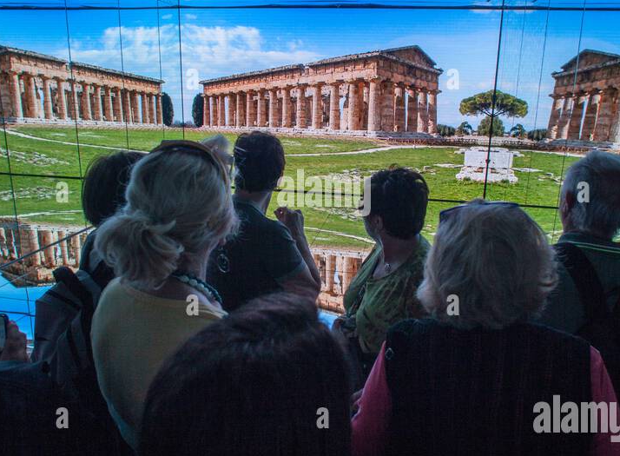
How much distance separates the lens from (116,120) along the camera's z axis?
21.8 ft

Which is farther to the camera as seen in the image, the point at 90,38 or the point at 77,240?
the point at 77,240

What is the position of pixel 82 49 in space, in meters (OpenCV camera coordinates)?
(-3.04, -2.39, 6.73)

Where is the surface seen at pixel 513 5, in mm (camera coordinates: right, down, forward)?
(1658, -1803, 3973)

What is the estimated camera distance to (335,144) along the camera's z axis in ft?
21.3

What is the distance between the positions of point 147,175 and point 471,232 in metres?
0.65

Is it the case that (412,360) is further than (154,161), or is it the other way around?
(154,161)

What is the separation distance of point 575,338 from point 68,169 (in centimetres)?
1610

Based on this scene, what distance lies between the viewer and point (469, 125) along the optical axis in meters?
4.32

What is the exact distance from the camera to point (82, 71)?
25.0 feet

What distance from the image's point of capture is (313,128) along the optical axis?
4735 millimetres

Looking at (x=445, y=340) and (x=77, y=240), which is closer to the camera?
(x=445, y=340)

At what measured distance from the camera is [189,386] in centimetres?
54

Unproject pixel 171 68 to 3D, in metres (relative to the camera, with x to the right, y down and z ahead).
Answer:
(-1.25, -1.45, 4.52)

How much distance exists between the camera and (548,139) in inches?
183

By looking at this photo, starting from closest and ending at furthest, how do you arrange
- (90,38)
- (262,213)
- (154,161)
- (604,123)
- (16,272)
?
(154,161)
(262,213)
(604,123)
(90,38)
(16,272)

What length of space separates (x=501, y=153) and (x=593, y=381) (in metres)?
3.77

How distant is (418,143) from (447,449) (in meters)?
3.85

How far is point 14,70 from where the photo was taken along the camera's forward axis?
7761 mm

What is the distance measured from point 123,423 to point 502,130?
4.08 metres

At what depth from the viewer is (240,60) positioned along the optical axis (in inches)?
228

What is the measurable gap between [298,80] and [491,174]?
2.57m

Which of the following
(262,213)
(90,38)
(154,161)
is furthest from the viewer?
(90,38)
